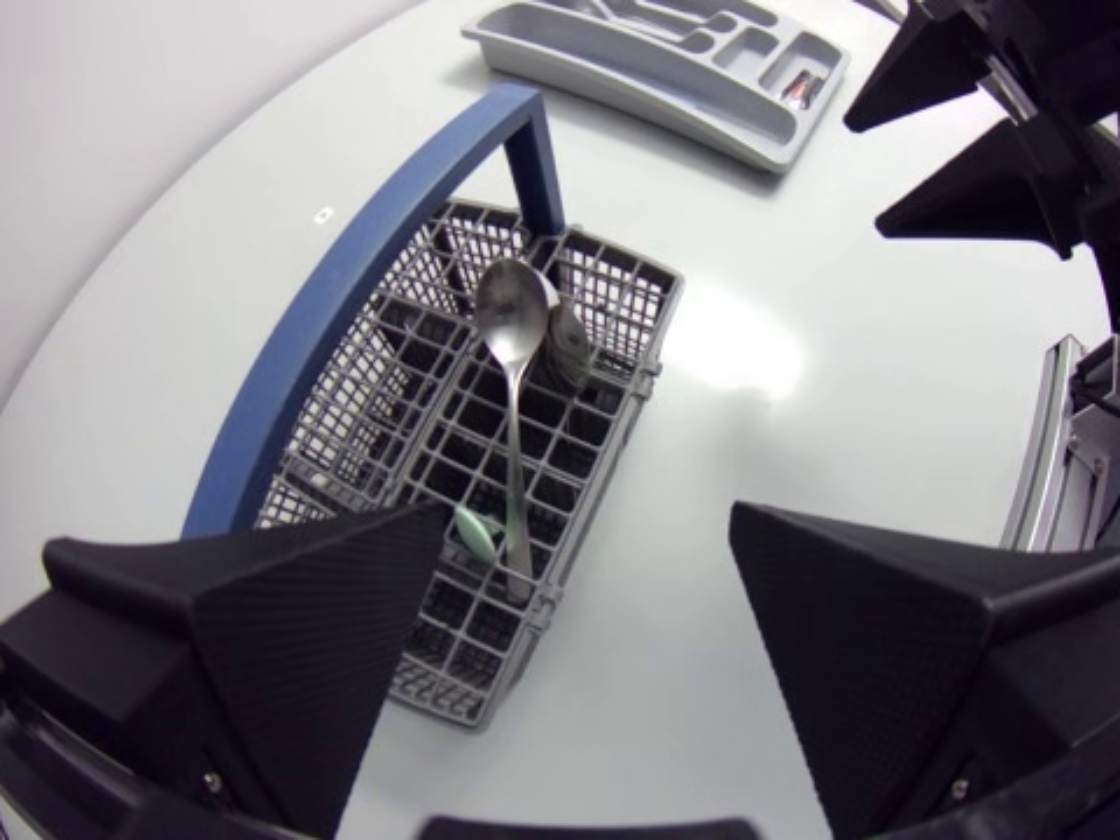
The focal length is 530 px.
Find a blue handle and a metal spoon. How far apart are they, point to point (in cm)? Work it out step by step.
Blue handle: pixel (502, 117), depth ~ 15.4 cm
Metal spoon: pixel (507, 295), depth ~ 19.8 cm
Gap across the image ~ 5.2 cm
Depth gap = 19.8 - 15.4 = 4.4 cm
Straight-line distance = sqrt(gap across the image**2 + depth gap**2) = sqrt(5.2**2 + 4.4**2) = 6.8 cm
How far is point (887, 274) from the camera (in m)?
0.389
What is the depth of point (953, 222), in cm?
15.9
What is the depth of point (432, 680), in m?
0.171
